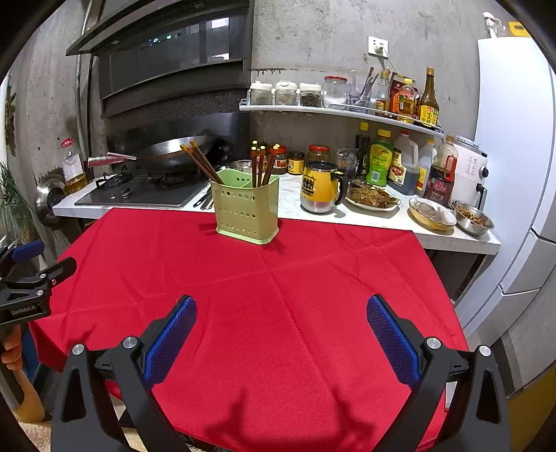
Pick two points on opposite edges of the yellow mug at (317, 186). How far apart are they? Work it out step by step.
Real size ≈ 12.2 cm
Edges: (301, 185), (347, 189)
Apparent size = sqrt((347 - 301)^2 + (189 - 185)^2) = 46 px
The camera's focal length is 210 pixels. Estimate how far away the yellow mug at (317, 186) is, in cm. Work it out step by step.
Depth = focal length * real size / apparent size = 210 * 12.2 / 46 = 55.7 cm
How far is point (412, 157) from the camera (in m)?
0.705
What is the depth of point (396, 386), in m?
0.209
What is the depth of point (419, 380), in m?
0.049
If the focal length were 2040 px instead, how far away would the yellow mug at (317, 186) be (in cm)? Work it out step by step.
Depth = focal length * real size / apparent size = 2040 * 12.2 / 46 = 541.0 cm
